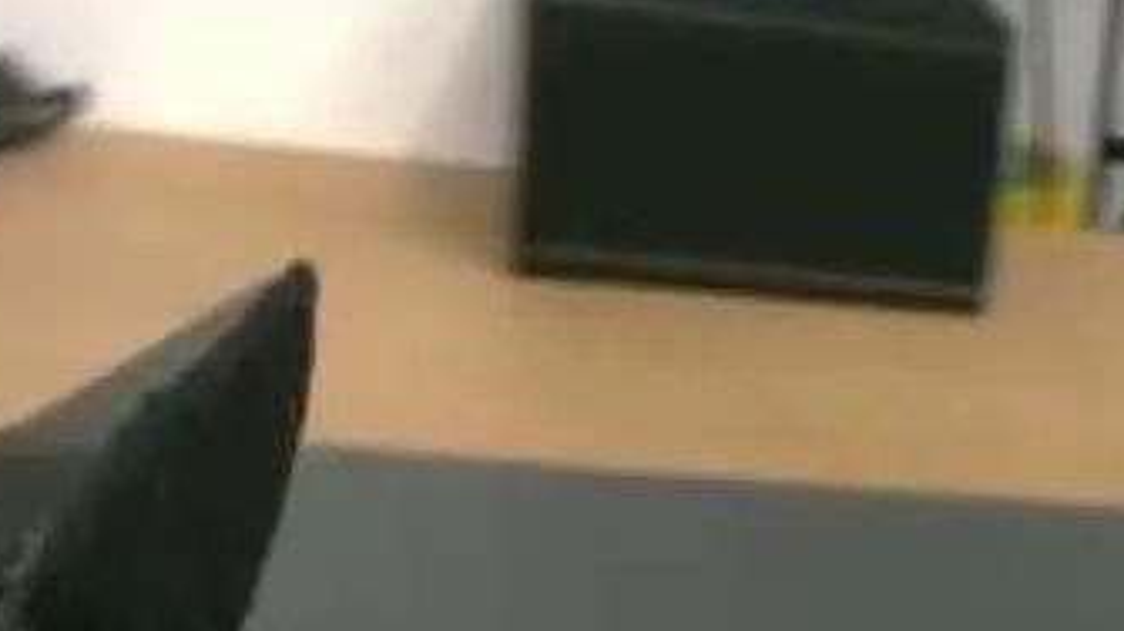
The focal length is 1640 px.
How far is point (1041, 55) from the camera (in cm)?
313.4
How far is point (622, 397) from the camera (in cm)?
59.4
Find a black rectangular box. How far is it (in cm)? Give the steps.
Location: (746, 109)
Edge pixels: (525, 90), (1000, 130)
Apparent span = sqrt((1000 - 525)**2 + (130 - 90)**2) = 477 px
Real span ~ 19.4 cm
Depth = focal length * real span / apparent span = 1640 * 19.4 / 477 = 66.7 cm
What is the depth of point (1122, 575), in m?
0.531
